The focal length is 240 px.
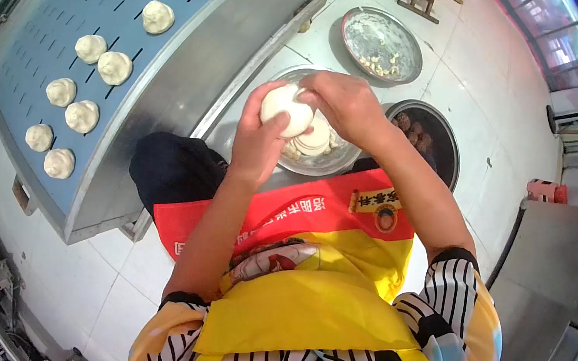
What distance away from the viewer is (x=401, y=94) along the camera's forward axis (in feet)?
3.01

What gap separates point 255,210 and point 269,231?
71 mm

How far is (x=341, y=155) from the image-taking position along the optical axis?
84.2cm

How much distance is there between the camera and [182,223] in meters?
0.37

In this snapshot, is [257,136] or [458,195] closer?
[257,136]

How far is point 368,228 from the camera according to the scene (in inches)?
18.64

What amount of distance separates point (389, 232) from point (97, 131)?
64.4 cm

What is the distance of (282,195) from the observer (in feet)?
1.79

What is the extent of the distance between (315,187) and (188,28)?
1.394 ft

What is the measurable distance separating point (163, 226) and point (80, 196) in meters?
0.18

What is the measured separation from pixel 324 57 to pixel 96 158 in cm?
87.1

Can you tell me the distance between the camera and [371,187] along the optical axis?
1.693ft

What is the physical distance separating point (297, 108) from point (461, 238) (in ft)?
0.96

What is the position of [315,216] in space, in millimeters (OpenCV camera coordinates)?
(58, 79, 513)

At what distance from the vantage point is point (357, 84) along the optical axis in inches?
9.22

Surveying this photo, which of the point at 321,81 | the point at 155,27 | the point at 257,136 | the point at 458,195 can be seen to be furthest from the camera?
the point at 458,195

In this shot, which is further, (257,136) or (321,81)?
(257,136)

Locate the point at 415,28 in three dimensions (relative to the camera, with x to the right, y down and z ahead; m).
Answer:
(0.723, -0.846, 0.966)

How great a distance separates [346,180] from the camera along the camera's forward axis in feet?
1.72

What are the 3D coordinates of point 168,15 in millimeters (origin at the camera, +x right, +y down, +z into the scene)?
(-222, -327, 327)

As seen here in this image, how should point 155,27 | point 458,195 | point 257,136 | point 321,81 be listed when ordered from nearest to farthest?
point 321,81 → point 257,136 → point 155,27 → point 458,195

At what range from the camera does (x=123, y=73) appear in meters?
0.33
